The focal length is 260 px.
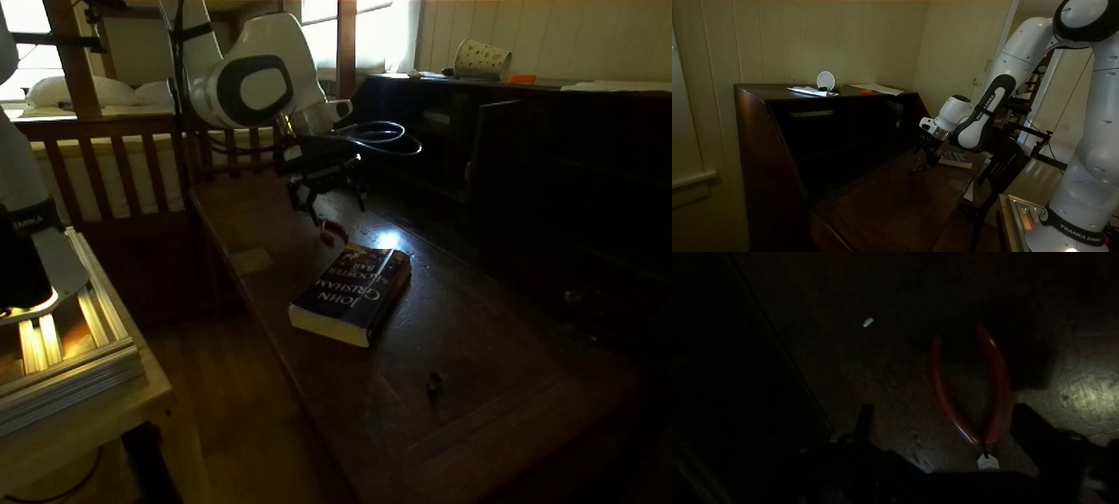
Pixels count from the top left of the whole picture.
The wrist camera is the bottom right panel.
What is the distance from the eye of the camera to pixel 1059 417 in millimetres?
164

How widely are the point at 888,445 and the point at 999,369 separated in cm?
11.1

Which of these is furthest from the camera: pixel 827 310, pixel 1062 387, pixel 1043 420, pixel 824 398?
pixel 824 398

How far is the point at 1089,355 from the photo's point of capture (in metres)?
0.14

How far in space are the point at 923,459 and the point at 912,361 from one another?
8.5cm

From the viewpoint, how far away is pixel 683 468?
1.097ft

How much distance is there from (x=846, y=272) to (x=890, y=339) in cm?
5.3

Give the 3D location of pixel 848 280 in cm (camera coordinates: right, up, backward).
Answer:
(-3.2, 6.6, -17.1)

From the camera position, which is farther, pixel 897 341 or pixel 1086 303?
pixel 897 341

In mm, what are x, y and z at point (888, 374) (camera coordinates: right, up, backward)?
(-7, 4, -190)

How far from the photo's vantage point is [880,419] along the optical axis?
20.9 centimetres

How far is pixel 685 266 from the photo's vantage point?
207mm

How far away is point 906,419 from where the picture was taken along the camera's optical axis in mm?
201

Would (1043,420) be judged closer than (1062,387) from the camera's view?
Yes

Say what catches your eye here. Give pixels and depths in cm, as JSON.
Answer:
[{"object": "cutters", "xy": [1000, 397], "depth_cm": 16.4}]

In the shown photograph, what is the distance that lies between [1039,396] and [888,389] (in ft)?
0.34

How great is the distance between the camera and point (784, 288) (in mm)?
188

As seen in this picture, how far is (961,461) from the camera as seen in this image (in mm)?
200
